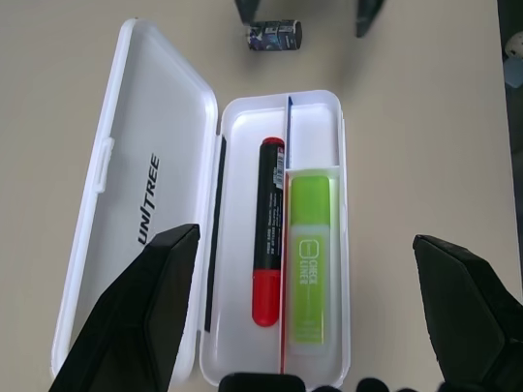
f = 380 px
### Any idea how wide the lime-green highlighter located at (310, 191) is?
Somewhere near 2.4 cm.

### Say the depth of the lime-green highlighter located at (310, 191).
It's roughly 24.4 cm from the lens.

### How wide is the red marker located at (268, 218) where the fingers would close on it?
1.6 cm or so.

